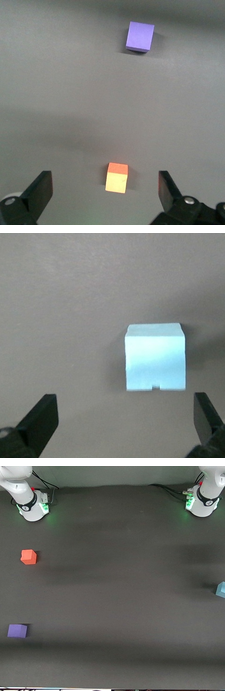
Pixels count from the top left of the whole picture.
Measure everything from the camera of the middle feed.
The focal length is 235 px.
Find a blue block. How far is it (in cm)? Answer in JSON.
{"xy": [155, 357], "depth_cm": 22.6}
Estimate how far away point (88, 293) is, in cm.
28.2
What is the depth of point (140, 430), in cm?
30.8
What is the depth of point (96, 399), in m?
0.304
